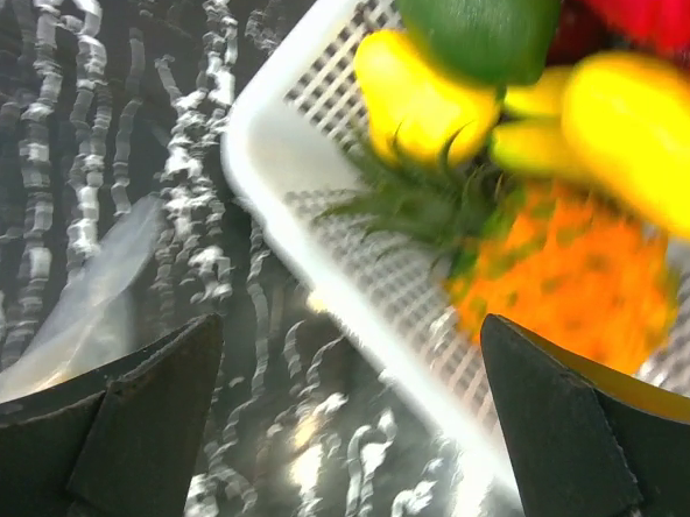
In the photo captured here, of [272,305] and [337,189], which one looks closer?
[337,189]

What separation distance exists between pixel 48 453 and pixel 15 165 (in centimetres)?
46.6

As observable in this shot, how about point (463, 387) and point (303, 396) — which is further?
point (303, 396)

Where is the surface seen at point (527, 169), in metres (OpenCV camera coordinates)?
(0.097, -0.047, 0.240)

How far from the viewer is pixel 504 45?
0.197m

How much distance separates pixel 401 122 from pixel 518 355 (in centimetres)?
16.4

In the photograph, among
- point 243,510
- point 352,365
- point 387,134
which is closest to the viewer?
point 387,134

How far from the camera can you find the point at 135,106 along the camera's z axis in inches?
15.40

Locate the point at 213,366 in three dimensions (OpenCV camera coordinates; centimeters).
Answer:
(-4.0, 3.3, 14.1)

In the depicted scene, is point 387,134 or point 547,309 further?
point 387,134

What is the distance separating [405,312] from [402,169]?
7.9 cm

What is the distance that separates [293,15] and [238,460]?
0.350 metres

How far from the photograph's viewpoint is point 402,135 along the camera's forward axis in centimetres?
25.0

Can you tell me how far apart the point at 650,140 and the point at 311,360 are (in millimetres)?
254

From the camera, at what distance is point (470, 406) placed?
0.707 feet

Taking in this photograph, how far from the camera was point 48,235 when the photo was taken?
42.0 cm

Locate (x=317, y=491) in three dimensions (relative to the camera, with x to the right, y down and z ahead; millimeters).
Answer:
(-21, 178, 344)

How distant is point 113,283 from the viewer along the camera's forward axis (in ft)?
1.308

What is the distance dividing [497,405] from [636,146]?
13.0cm

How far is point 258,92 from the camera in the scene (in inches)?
9.50

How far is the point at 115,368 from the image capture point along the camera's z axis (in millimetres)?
98

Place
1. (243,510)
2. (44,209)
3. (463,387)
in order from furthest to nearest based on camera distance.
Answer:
(44,209) → (243,510) → (463,387)

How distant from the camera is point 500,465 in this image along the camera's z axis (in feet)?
0.669
